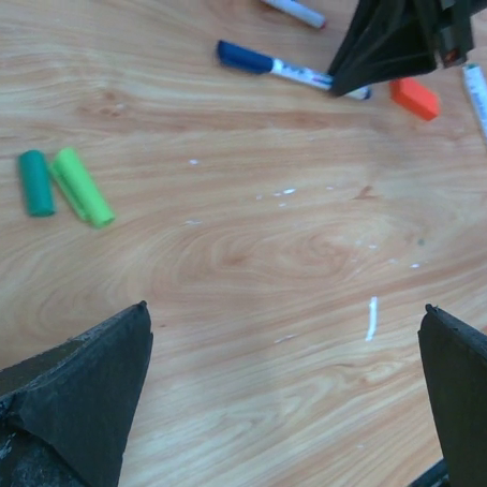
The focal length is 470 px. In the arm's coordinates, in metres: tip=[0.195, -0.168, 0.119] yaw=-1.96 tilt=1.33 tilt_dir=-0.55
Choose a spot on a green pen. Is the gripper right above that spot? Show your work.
Green pen: at (72, 177)
Where the gripper would land: (163, 366)
Offset right in the picture ≈ -0.061 m
Offset up in the picture ≈ 0.084 m
Picture right, in the arm's axes = (cos(yaw), sin(yaw)) = (cos(-1.96), sin(-1.96)) = (-0.379, -0.925)
Picture up, in the arm's axes = (-sin(yaw), cos(yaw)) = (0.925, -0.379)
Move = offset right × picture right + offset up × picture up = -0.061 × (-0.379, -0.925) + 0.084 × (0.925, -0.379) = (0.101, 0.025) m
Target = tip + move = (0.195, -0.168) + (0.101, 0.025) = (0.296, -0.143) m
Length of the move = √(0.101² + 0.025²) = 0.104 m
Lined up (within 0.02 m)? 0.104 ≥ 0.02, so no
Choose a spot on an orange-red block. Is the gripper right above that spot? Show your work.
Orange-red block: at (410, 93)
Where the gripper would land: (163, 366)
Offset right in the picture ≈ 0.191 m
Offset up in the picture ≈ 0.261 m
Picture right, in the arm's axes = (cos(yaw), sin(yaw)) = (cos(-1.96), sin(-1.96)) = (-0.379, -0.925)
Picture up, in the arm's axes = (-sin(yaw), cos(yaw)) = (0.925, -0.379)
Move = offset right × picture right + offset up × picture up = 0.191 × (-0.379, -0.925) + 0.261 × (0.925, -0.379) = (0.169, -0.276) m
Target = tip + move = (0.195, -0.168) + (0.169, -0.276) = (0.364, -0.444) m
Length of the move = √(0.169² + (-0.276)²) = 0.324 m
Lined up (within 0.02 m)? 0.324 ≥ 0.02, so no
